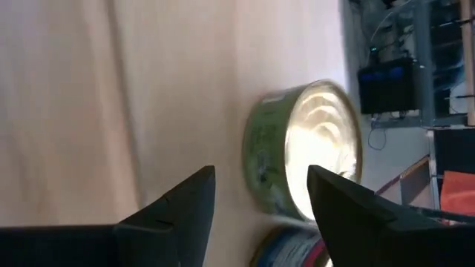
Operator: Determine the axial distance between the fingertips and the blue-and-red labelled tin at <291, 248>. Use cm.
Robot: 1.3
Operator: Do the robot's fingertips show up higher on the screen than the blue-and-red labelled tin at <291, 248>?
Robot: yes
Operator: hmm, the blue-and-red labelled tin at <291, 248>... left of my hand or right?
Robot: right
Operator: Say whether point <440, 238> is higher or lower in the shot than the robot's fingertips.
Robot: lower
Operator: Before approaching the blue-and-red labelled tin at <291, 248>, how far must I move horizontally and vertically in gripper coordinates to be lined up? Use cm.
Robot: right: 1.8, down: 5.7
